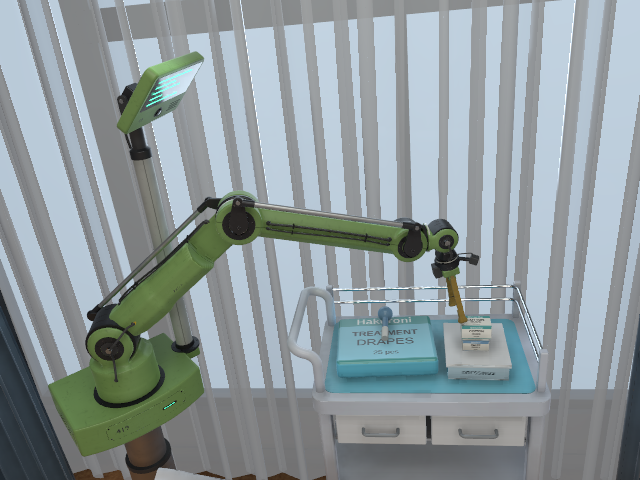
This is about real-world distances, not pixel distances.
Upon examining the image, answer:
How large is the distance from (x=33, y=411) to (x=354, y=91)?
1.869 metres

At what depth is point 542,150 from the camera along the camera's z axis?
8.079 ft

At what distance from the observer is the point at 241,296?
9.759ft

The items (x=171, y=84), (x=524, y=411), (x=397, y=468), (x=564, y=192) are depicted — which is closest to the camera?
(x=171, y=84)

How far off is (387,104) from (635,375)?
1410 millimetres

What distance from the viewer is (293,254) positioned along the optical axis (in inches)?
111.39

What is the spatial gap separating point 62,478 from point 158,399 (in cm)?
120.6

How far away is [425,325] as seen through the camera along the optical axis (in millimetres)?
1810

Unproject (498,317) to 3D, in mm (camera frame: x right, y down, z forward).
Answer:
(603, 262, 1920)

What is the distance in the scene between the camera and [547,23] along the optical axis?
2.244 metres

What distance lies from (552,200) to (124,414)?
1978 mm

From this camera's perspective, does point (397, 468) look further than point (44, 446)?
No

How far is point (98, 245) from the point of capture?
2.940 metres

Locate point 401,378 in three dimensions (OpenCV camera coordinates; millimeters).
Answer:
(241, 409, 1682)

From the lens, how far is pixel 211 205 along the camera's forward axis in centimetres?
153.9

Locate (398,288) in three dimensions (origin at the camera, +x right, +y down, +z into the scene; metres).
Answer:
(0.264, 0.163, 1.916)

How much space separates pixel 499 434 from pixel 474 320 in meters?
0.326

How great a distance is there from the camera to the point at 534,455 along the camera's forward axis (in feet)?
5.374

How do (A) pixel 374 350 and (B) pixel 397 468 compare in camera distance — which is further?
(B) pixel 397 468

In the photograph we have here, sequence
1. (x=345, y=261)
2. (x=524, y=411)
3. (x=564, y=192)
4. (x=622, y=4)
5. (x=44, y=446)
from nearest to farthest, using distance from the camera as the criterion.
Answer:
(x=524, y=411), (x=622, y=4), (x=44, y=446), (x=564, y=192), (x=345, y=261)

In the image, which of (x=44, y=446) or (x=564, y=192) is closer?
(x=44, y=446)

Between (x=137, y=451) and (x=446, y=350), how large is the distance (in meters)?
0.991

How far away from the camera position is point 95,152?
271.3cm
